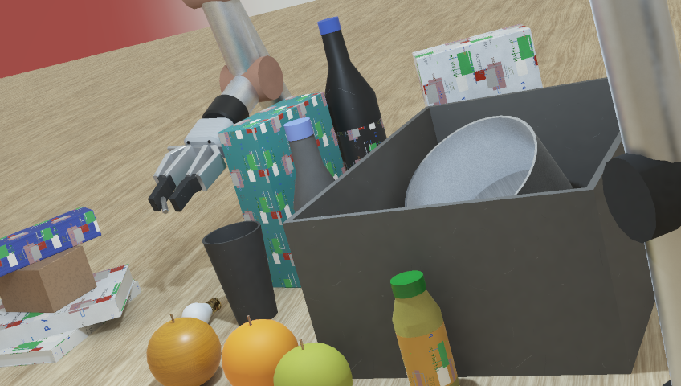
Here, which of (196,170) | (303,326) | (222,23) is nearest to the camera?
(303,326)

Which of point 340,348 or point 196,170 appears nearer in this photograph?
point 340,348

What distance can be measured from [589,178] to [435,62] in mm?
300

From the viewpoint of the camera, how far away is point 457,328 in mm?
896

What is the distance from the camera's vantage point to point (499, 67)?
139.0 centimetres

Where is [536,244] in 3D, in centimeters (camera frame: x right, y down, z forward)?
(16.7, 4.3, 83.2)

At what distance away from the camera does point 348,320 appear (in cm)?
94.5

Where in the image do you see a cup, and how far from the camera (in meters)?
[242,269], 1.144 meters

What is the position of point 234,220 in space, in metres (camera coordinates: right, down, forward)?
(-0.177, 0.047, 1.640)

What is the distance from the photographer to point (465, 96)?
4.593 feet

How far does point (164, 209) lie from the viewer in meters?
1.229

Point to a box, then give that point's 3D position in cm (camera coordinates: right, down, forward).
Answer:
[48, 283], at (-38.0, 11.7, 127.1)

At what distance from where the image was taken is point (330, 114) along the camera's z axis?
1362 mm

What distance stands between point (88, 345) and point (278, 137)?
36.3 cm

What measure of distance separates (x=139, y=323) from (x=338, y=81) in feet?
1.386

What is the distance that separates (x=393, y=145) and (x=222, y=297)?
32.3 cm

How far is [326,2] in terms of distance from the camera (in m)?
5.436

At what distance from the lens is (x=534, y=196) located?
818 mm
